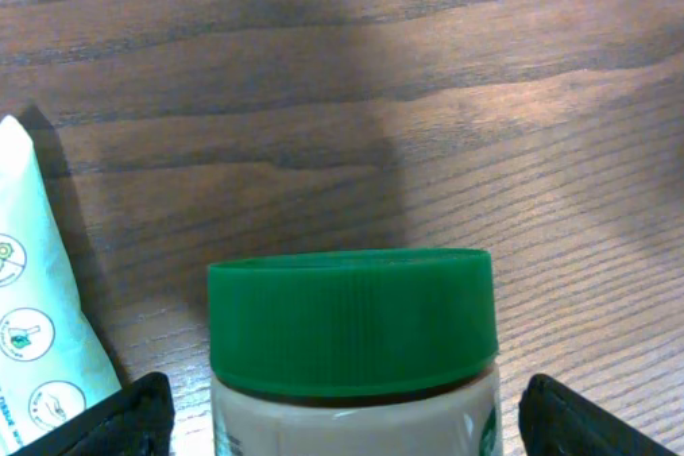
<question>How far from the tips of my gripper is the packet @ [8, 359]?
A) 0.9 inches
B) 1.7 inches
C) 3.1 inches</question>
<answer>C) 3.1 inches</answer>
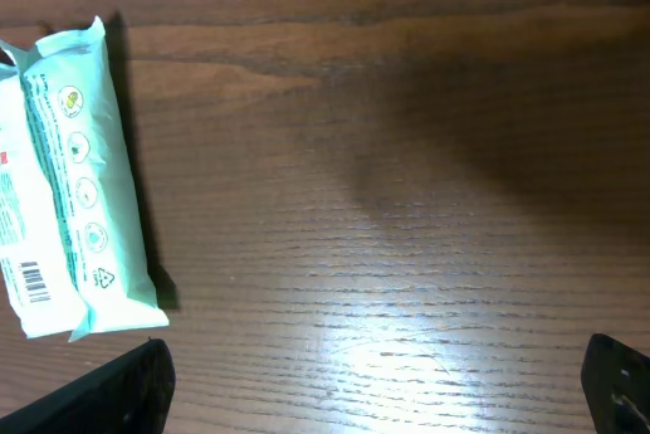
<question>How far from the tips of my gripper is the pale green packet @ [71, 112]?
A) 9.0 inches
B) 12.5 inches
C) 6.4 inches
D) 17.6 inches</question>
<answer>C) 6.4 inches</answer>
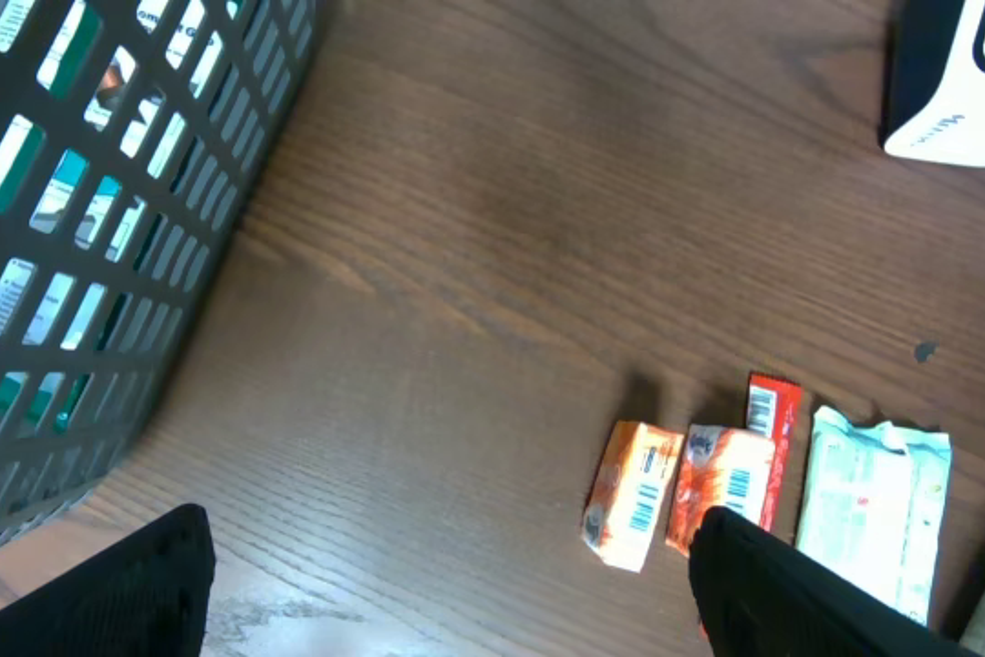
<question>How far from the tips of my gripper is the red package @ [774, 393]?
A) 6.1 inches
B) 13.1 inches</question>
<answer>B) 13.1 inches</answer>
